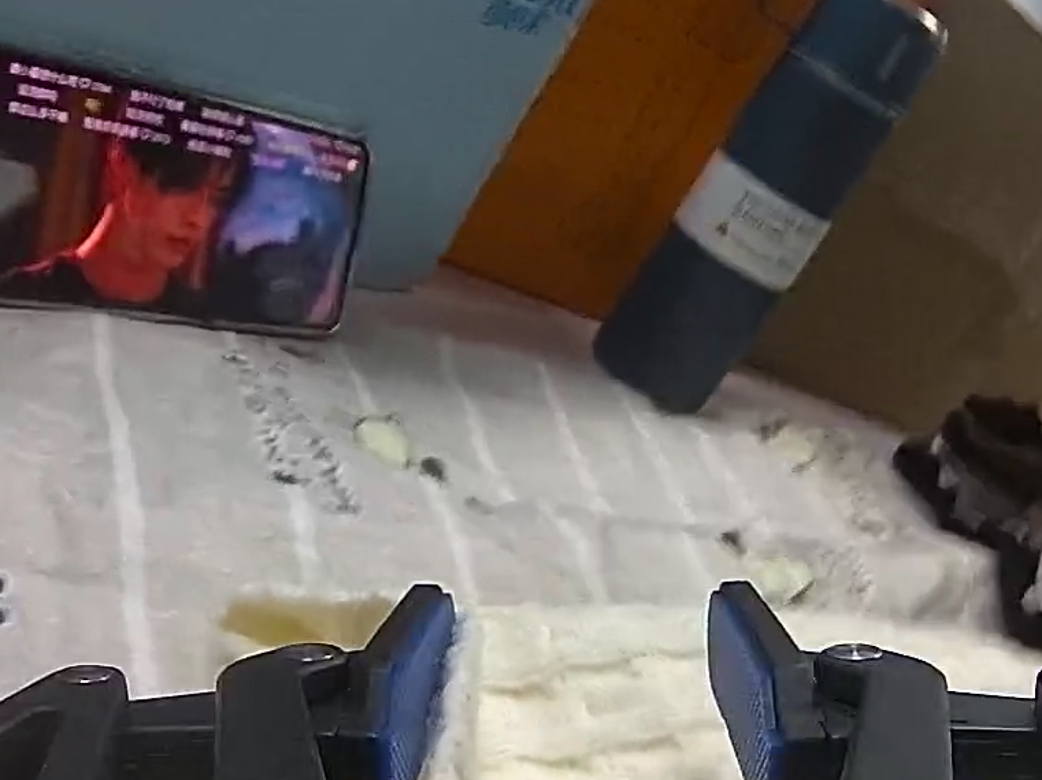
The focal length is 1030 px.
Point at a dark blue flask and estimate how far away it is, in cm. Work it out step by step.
Pixel: (763, 212)
Opposite edges: (710, 160), (827, 227)
Apparent span = sqrt((827 - 710)**2 + (227 - 160)**2) = 135 px
Real span ~ 6.1 cm
Distance from the camera = focal length * real span / apparent span = 1030 * 6.1 / 135 = 46.5 cm
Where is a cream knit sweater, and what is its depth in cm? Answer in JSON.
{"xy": [586, 772], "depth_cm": 21.5}
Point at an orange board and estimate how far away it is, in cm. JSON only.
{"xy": [697, 6], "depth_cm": 45.3}
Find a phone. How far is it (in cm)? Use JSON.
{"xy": [141, 205], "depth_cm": 29.4}
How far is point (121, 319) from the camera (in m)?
0.291
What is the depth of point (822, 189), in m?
0.449
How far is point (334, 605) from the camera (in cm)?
22.3
